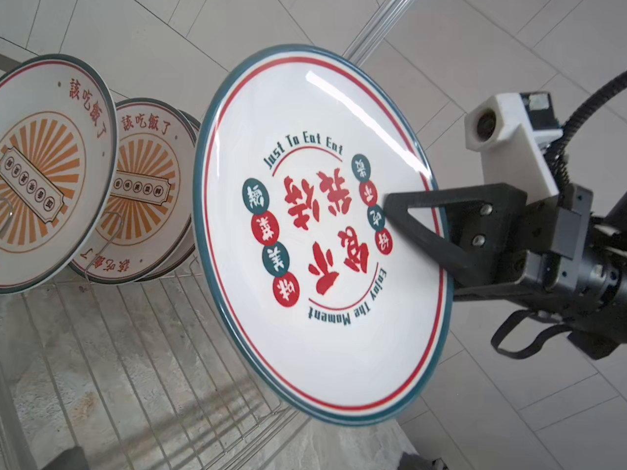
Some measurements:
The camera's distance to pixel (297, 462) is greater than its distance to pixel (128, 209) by 2.7 in.
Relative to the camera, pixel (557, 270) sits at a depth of 9.0 in.
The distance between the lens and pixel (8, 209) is 8.9 in.
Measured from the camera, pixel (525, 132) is 10.9 in away.
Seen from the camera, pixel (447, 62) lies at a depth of 30.3 in.
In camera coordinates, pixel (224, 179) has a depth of 6.1 in.
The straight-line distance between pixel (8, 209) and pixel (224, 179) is 8.5 in.
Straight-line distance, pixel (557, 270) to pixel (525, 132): 3.8 in.
